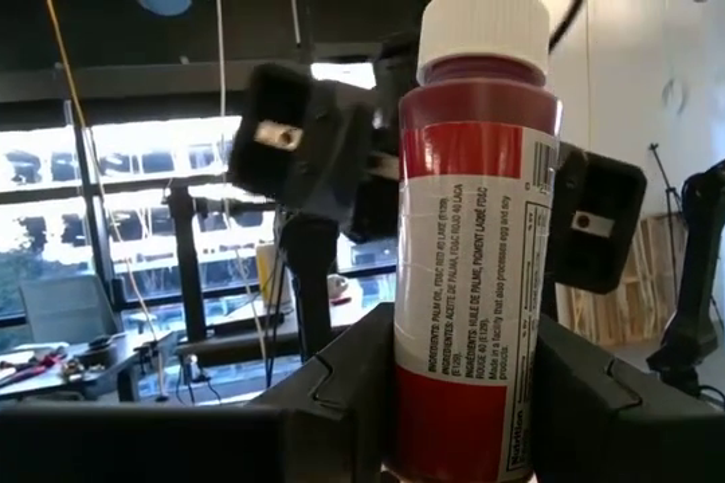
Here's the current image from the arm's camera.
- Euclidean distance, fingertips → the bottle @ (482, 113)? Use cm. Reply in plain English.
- The bottle @ (482, 113) is located 5 centimeters from the end effector's fingertips.
